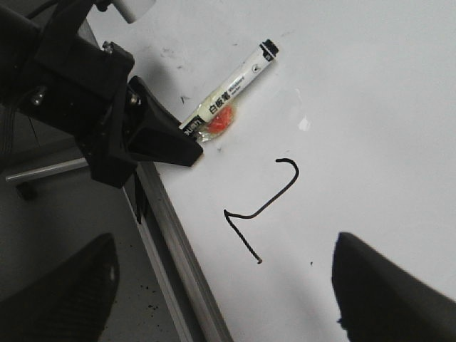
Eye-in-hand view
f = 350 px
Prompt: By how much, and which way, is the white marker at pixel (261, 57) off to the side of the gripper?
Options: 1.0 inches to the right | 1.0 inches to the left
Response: 1.0 inches to the right

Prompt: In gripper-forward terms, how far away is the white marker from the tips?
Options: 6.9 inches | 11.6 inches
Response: 6.9 inches

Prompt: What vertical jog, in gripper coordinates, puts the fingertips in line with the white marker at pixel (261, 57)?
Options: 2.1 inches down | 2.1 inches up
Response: 2.1 inches up

